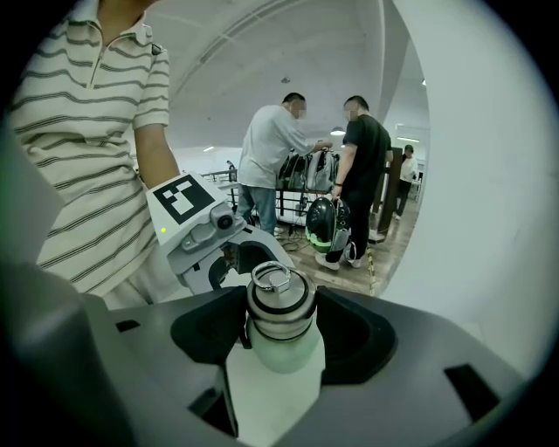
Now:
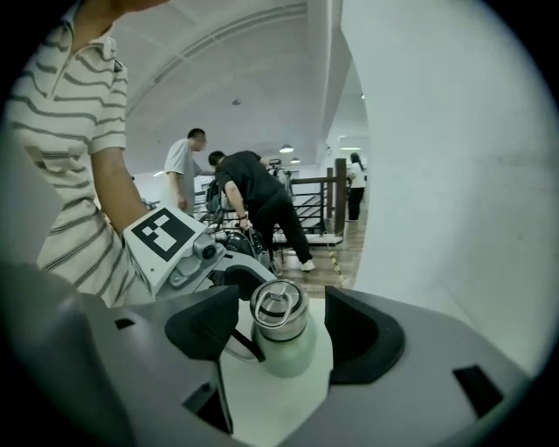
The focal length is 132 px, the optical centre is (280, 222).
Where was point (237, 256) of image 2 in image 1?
[256, 232]
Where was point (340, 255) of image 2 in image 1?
[378, 254]
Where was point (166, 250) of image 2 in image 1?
[181, 213]
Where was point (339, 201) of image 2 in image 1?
[389, 195]
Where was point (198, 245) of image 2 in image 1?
[215, 213]
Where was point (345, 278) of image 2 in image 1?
[377, 280]
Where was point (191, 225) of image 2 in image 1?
[213, 194]
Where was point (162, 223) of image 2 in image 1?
[183, 188]
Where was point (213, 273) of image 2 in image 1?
[228, 246]
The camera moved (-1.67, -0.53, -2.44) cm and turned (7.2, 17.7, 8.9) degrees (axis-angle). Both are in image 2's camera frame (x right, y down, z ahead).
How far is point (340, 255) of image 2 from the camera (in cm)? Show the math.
Match in image 1: (378, 254)
Lens distortion: too large to triangulate
Estimated depth ≈ 165.5 cm
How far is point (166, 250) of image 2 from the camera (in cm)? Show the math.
Match in image 1: (181, 213)
Lens distortion: too large to triangulate
Estimated depth ≈ 10.1 cm
